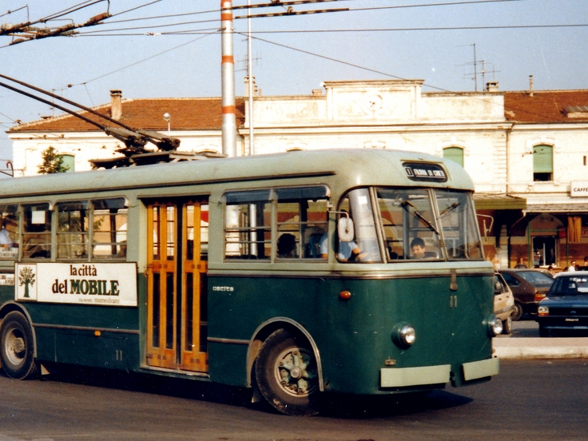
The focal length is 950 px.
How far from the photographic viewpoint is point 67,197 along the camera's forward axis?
1380 cm

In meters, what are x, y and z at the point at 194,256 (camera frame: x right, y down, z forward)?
(-1.26, 0.45, 12.03)

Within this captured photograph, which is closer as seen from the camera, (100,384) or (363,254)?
(363,254)

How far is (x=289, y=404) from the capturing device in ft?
35.8

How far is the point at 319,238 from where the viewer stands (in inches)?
420

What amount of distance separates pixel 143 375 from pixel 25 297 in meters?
2.17

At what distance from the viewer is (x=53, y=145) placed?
47904 mm

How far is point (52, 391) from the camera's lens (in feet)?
44.0

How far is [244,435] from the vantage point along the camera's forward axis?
31.9 feet

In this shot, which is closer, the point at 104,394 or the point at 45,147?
the point at 104,394

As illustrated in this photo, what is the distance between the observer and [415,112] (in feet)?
150

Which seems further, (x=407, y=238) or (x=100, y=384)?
(x=100, y=384)

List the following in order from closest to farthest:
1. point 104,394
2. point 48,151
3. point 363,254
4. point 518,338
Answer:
point 363,254, point 104,394, point 518,338, point 48,151

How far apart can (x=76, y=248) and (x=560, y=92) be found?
42.1 metres

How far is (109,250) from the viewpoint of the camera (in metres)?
13.1

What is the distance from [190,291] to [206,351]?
0.81 m

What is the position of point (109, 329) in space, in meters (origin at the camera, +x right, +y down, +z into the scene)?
(-2.56, 1.51, 13.00)

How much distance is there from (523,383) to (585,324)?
27.0 feet

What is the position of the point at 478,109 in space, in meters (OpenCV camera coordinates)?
(8.80, -5.29, 46.03)

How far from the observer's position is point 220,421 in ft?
34.9

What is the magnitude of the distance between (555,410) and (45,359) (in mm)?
7404

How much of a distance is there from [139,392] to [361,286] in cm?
446

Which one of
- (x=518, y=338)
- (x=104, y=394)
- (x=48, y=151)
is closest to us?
(x=104, y=394)
